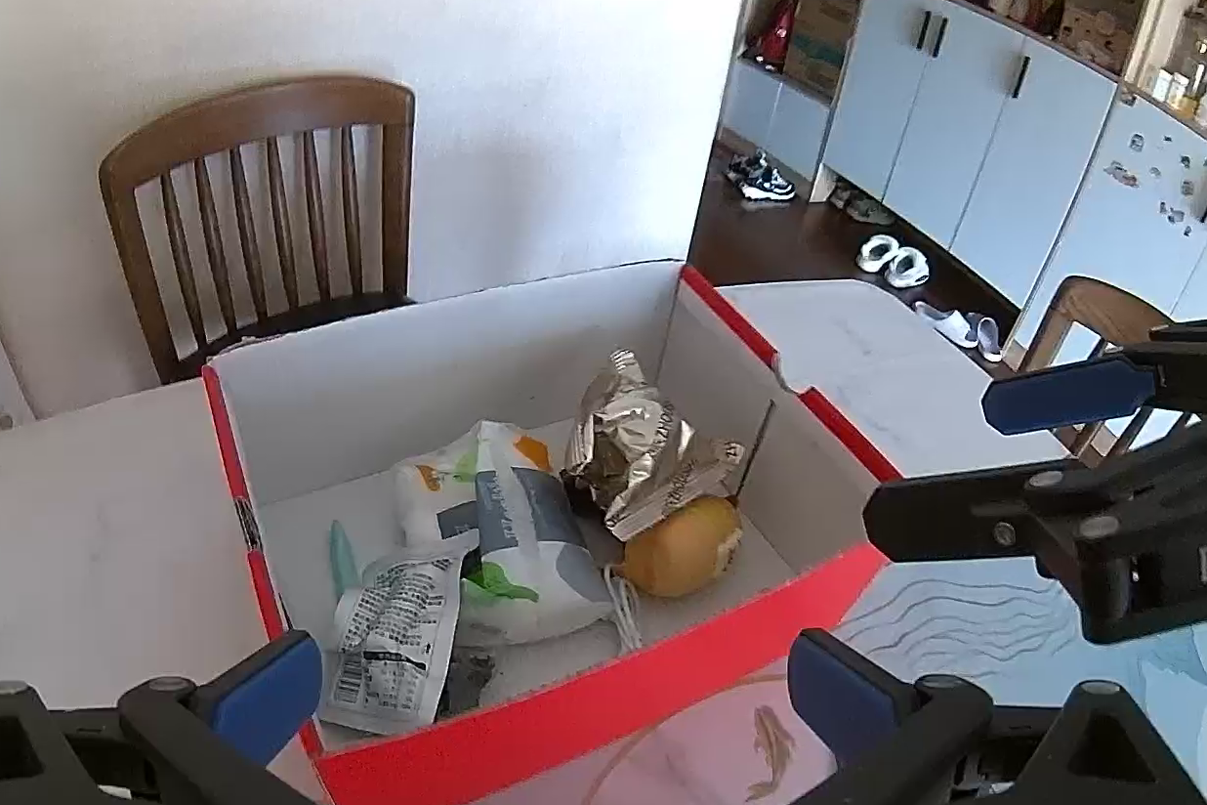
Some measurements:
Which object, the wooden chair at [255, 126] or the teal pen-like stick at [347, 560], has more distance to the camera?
the wooden chair

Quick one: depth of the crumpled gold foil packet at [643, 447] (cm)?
~35.6 cm

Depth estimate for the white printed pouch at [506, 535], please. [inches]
~13.8 in

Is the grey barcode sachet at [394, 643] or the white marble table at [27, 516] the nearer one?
the grey barcode sachet

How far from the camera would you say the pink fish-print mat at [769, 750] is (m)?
~0.335 m

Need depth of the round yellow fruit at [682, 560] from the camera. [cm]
~35.5 cm

